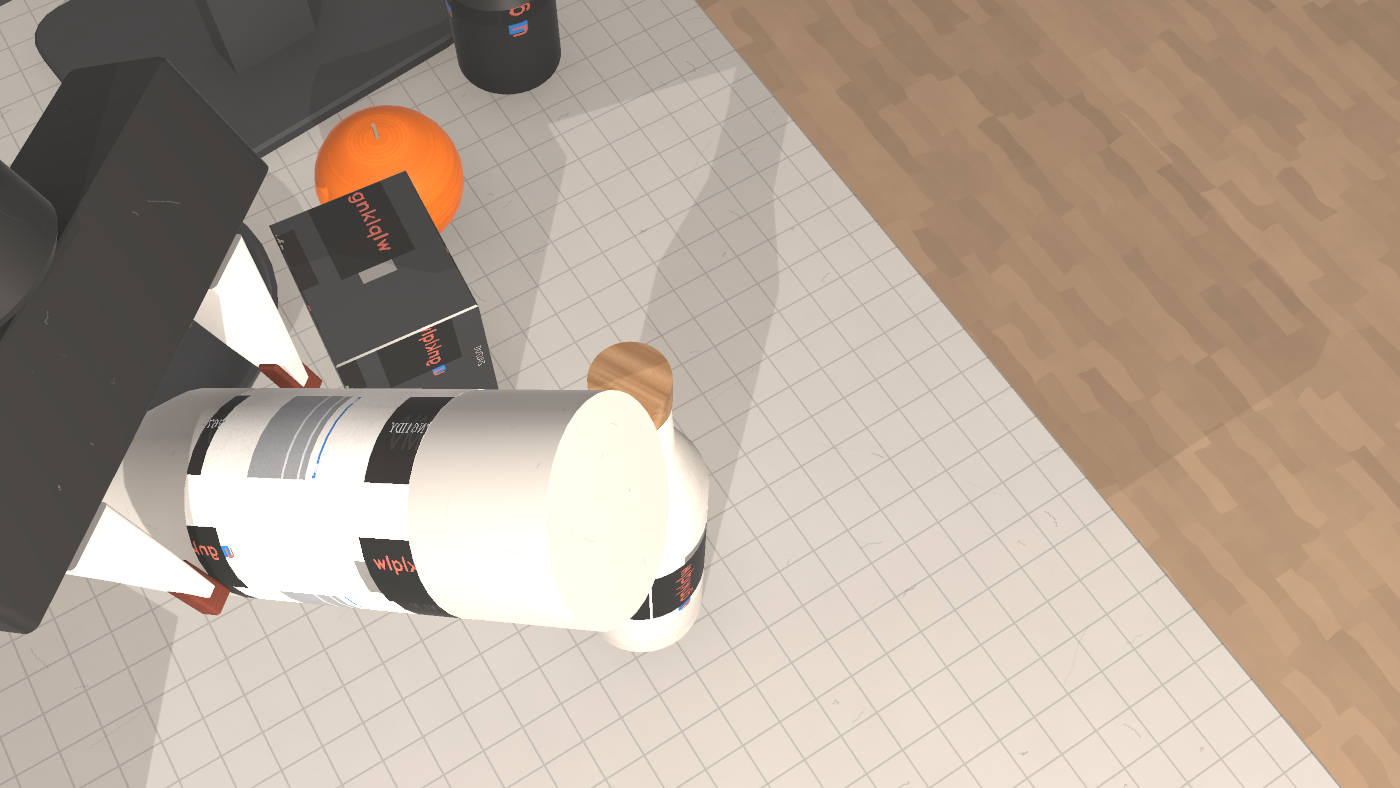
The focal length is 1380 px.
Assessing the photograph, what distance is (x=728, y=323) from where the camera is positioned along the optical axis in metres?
0.76

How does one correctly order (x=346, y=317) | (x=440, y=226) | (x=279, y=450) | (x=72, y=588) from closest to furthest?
1. (x=279, y=450)
2. (x=346, y=317)
3. (x=72, y=588)
4. (x=440, y=226)

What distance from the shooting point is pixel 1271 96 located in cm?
164.3

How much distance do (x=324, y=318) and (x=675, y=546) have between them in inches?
7.53

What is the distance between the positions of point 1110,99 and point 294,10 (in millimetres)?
1104

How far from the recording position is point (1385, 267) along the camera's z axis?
1.54 meters

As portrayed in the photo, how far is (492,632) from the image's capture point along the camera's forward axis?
2.225 ft

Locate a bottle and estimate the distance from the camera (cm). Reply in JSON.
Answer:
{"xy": [409, 498], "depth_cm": 33.5}

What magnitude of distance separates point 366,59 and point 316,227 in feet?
0.75

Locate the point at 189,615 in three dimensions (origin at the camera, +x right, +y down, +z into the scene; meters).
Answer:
(-0.251, 0.109, 0.679)

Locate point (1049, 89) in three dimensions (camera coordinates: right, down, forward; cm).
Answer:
(41.5, -36.2, 164.1)

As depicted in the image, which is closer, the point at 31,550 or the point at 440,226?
the point at 31,550

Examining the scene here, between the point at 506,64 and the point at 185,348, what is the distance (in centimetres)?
24.0

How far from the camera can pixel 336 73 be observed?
821 mm

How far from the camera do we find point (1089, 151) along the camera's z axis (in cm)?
160.1

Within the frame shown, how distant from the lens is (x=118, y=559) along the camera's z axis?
339 mm

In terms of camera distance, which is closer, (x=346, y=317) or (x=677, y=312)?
(x=346, y=317)

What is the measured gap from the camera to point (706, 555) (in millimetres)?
698
